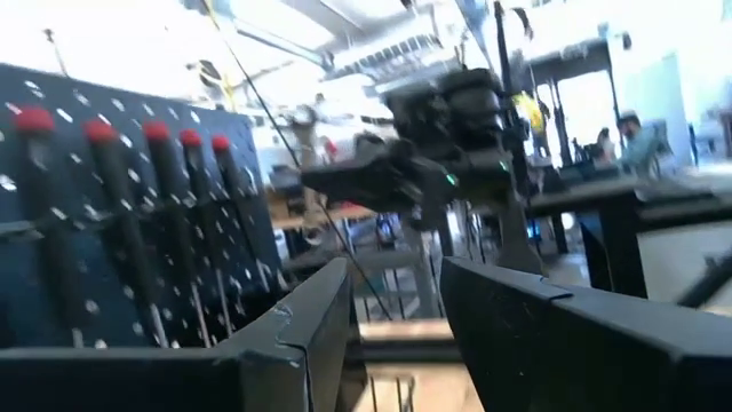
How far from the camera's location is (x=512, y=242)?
56.1 cm

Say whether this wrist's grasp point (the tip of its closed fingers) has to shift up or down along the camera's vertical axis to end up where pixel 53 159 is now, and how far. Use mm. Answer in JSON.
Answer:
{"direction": "up", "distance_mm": 44}

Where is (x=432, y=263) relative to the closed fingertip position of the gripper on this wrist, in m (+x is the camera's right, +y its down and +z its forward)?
(0.373, 0.306, 2.116)

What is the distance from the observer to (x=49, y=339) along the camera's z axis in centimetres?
18.2

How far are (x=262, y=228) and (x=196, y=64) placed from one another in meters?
3.64

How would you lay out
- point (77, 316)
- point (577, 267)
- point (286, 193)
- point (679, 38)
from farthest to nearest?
point (679, 38) → point (577, 267) → point (286, 193) → point (77, 316)

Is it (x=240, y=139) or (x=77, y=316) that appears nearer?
(x=77, y=316)

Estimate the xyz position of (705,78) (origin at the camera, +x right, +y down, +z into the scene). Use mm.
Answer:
(3237, -1262, 3532)

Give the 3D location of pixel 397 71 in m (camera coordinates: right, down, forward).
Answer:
(0.303, -1.470, 3.944)

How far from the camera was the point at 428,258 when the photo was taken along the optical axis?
2.14 meters

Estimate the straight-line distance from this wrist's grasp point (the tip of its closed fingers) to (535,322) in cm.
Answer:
4.9

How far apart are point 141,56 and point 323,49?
5.795ft

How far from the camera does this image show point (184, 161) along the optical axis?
0.26 m

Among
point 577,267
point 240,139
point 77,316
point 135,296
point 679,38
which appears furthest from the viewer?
point 679,38

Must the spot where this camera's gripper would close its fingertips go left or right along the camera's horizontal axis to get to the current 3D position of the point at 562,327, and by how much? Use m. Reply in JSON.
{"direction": "right", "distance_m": 0.021}

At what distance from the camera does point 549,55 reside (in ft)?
13.37

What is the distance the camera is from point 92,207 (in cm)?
20.1

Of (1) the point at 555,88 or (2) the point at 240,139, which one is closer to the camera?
(2) the point at 240,139

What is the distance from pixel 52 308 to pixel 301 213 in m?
2.32

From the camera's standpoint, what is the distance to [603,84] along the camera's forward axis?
3.88 m

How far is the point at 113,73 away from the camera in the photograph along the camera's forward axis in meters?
2.93

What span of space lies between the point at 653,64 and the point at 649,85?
208 millimetres

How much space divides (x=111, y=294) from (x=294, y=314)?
197 mm

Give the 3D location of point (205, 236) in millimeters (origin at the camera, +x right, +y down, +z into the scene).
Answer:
(-123, 20, 279)

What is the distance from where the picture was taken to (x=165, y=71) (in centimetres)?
320.1

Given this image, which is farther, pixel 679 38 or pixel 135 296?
pixel 679 38

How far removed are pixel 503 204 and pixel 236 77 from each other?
3.76 meters
